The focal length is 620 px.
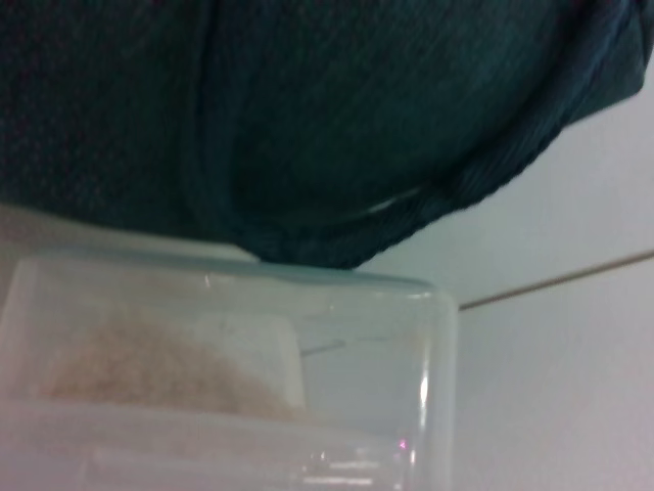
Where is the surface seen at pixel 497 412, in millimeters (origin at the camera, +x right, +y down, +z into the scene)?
(84, 85, 320)

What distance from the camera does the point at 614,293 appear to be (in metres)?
0.308

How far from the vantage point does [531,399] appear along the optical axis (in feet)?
1.031

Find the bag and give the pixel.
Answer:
(306, 103)

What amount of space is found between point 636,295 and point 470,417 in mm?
103

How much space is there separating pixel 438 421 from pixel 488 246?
0.099 meters

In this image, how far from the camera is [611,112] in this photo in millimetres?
327

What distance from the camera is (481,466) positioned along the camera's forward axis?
1.042 ft

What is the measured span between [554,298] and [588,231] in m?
0.038

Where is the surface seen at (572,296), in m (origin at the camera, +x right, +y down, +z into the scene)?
(0.121, 0.025, 0.317)

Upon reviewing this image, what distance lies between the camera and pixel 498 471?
0.314 m

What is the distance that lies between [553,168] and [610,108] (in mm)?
41

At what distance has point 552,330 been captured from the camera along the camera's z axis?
317 mm

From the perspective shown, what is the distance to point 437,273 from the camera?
13.86 inches

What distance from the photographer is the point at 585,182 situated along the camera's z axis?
12.82 inches
